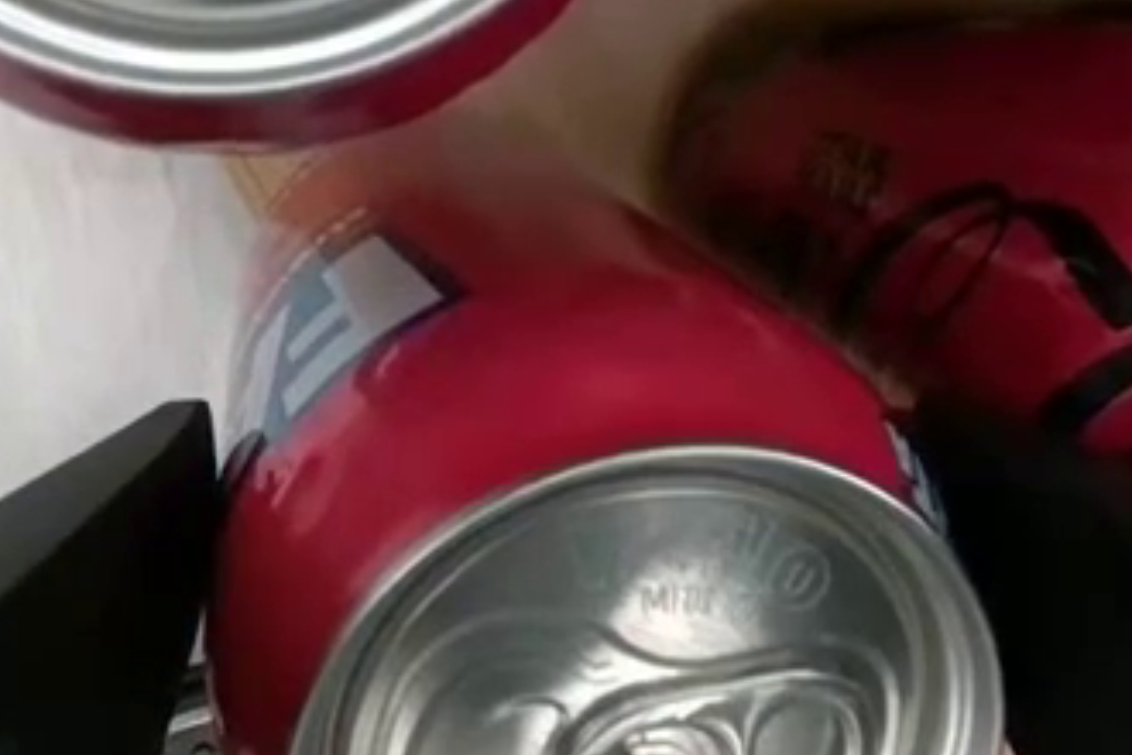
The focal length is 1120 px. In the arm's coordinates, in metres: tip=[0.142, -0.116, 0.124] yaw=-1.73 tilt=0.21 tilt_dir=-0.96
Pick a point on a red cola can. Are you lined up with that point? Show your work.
Red cola can: pixel (598, 640)
Where the gripper would land: (551, 464)
Error right in the image ~ -0.004 m
Error up in the image ~ -0.001 m
Image right, in the arm's axes = (cos(yaw), sin(yaw)) = (cos(-1.73), sin(-1.73)) = (-0.159, -0.987)
Image up, in the arm's axes = (-sin(yaw), cos(yaw)) = (0.987, -0.159)
Move = error right * image right + error up * image up = -0.004 * (-0.159, -0.987) + (-0.001) * (0.987, -0.159) = (0.000, 0.004) m
New position = tip + move = (0.142, -0.116) + (0.000, 0.004) = (0.142, -0.112) m
Length of the move = sqrt(0.000**2 + 0.004**2) = 0.004 m
Lined up (within 0.02 m)? 0.004 < 0.02, so yes
